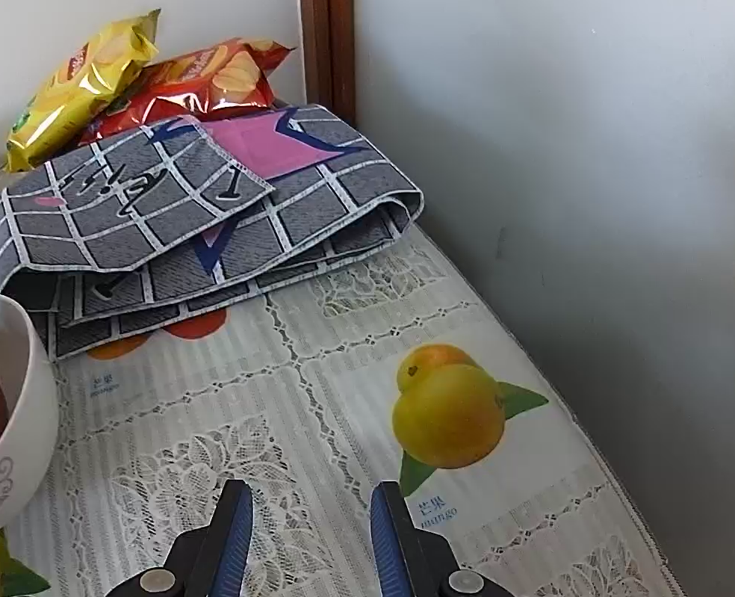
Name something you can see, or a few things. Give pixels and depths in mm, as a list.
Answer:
- white bowl [19,467]: 127 mm

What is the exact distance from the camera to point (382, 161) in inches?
10.63

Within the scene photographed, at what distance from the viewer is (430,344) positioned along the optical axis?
233 millimetres

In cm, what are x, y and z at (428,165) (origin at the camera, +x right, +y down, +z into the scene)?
(6.7, -14.5, 48.3)

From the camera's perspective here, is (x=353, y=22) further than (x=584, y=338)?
Yes

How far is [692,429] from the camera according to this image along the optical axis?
260 mm

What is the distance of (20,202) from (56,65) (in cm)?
28.9

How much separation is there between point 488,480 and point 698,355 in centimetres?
19.0

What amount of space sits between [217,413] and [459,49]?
14.42 inches

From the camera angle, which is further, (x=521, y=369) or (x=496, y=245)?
(x=496, y=245)

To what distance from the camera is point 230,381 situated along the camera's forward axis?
20.9 centimetres

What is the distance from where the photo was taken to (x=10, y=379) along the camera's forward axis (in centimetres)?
16.5

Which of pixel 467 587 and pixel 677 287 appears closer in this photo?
pixel 467 587

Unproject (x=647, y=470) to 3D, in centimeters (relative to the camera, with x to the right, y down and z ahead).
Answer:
(23.1, 12.5, 30.3)

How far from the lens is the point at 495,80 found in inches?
13.78

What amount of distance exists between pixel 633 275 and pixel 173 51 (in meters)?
0.53

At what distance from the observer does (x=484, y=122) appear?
38.4 centimetres

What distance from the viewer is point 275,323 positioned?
23.7 centimetres
